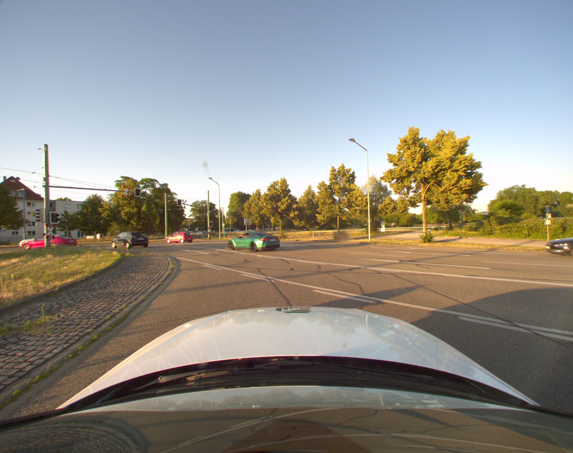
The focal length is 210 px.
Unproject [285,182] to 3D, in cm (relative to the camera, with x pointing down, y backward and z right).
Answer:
(-658, -3346, -84)

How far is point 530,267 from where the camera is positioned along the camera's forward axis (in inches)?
313

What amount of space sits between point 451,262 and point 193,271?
10.7m

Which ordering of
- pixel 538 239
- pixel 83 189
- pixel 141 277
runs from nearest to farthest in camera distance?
pixel 141 277 → pixel 538 239 → pixel 83 189

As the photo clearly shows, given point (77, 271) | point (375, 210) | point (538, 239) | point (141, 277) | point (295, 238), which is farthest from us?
point (295, 238)

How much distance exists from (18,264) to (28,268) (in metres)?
2.19

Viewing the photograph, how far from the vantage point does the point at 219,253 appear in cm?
1370

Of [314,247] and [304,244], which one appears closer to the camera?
[314,247]

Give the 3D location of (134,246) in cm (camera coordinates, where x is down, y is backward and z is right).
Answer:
(188, -1959, -1430)

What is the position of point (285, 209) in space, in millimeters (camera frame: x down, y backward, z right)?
(-2293, -31945, -710)

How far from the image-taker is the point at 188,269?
8298 millimetres

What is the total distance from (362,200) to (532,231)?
16034 millimetres

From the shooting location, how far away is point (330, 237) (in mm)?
31794

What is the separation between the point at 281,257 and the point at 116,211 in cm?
4215

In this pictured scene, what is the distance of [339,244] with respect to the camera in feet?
69.4

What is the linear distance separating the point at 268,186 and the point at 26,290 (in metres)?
30.1

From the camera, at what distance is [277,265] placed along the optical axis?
8775 millimetres

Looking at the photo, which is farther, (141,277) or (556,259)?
(556,259)

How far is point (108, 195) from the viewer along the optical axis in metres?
42.3

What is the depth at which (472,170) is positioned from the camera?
17.7 meters

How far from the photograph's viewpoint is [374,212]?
1273 inches

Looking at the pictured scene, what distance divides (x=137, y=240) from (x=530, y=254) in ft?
92.6

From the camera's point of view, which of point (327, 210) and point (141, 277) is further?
point (327, 210)
